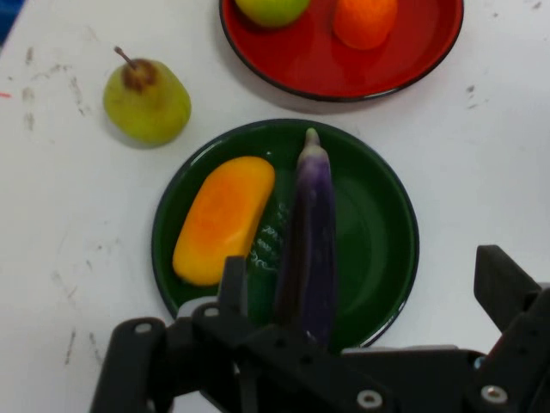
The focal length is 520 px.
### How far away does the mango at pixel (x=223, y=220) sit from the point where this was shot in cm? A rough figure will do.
Roughly 42 cm.

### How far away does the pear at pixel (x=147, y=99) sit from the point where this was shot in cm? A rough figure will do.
Roughly 44 cm.

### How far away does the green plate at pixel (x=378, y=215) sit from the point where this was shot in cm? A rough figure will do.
Roughly 46 cm.

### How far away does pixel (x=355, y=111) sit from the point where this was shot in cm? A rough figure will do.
Roughly 51 cm.

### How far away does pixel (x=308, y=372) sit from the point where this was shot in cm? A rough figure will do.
Roughly 10 cm.

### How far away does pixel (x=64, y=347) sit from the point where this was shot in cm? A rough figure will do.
Roughly 43 cm.

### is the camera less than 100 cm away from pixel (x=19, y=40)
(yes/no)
Yes.

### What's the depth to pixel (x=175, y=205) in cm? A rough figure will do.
Roughly 45 cm.

